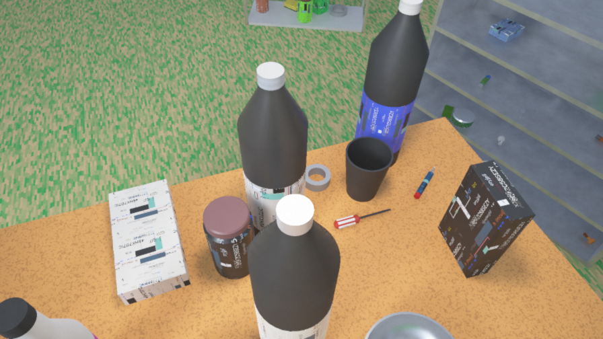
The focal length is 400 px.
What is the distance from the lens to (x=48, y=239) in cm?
65.0

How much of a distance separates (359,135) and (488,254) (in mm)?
289

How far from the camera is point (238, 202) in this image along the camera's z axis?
1.781ft

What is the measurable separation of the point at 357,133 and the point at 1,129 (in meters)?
1.78

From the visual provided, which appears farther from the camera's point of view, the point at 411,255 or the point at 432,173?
the point at 432,173

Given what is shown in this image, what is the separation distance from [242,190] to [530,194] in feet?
4.40

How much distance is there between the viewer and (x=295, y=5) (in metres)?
2.46

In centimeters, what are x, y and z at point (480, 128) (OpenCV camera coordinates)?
(70.4, -16.2, 158.9)

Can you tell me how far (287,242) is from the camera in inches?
13.13

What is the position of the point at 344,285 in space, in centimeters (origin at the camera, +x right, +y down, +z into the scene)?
(6.5, 17.5, 61.1)

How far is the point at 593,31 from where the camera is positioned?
1.09 metres

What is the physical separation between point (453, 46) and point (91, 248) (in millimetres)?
1487

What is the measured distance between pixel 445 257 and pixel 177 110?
1546mm

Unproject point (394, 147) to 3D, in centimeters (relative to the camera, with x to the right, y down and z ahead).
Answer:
(16.6, -3.9, 72.1)

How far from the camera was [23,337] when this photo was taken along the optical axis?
0.35 m

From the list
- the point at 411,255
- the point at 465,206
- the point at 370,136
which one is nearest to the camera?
the point at 465,206

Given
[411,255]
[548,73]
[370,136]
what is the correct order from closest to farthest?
[411,255], [370,136], [548,73]

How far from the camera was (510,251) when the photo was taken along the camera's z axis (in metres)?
0.65

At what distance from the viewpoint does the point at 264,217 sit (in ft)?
1.93

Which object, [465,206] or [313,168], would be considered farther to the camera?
[313,168]

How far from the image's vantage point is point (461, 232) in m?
0.61

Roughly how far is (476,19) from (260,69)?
50.61 inches
